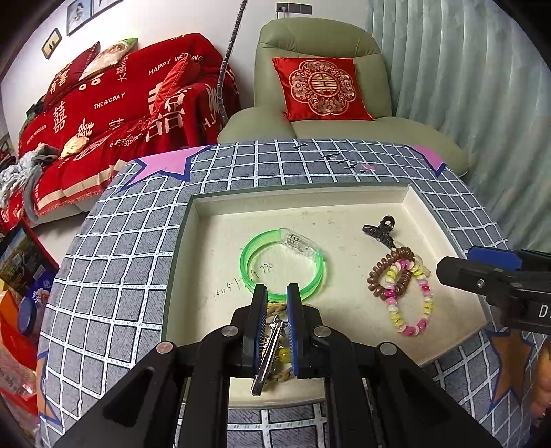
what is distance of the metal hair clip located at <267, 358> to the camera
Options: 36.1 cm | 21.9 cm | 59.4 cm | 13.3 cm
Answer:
13.3 cm
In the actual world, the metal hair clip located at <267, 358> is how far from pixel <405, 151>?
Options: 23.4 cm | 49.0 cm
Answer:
49.0 cm
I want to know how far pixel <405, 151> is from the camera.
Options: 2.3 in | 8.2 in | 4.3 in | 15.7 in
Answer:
15.7 in
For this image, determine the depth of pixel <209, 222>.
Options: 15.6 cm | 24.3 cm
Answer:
24.3 cm
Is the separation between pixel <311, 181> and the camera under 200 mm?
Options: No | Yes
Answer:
No
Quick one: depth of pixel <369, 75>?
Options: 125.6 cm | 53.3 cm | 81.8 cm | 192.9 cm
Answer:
81.8 cm
